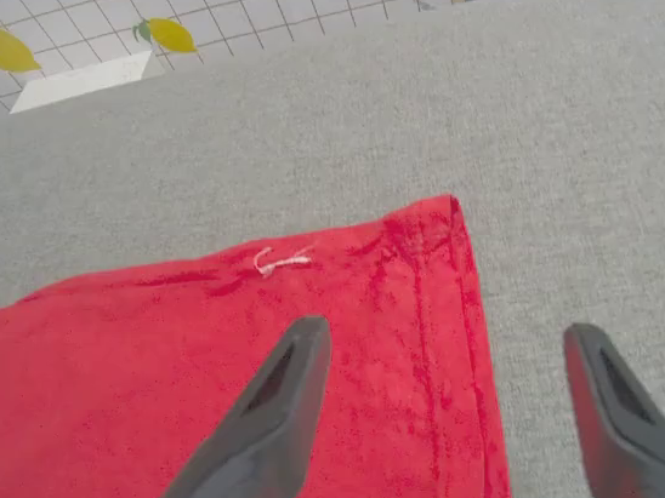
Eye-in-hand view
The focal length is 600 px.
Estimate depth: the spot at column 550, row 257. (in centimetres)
Approx. 23 centimetres.
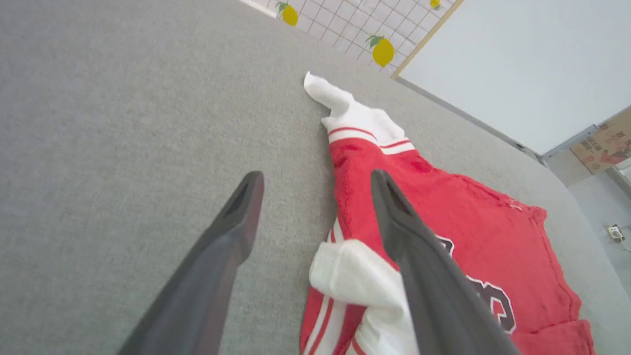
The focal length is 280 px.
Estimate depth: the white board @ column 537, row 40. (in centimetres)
Approx. 102 centimetres.
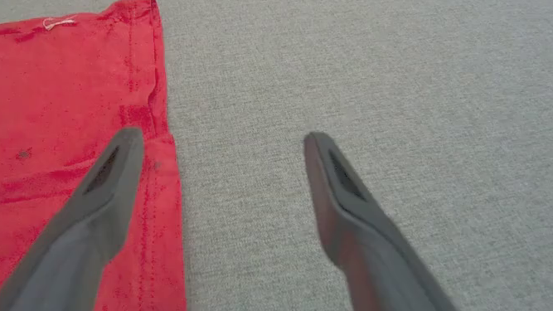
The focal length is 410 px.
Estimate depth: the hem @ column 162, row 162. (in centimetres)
Approx. 20 centimetres.
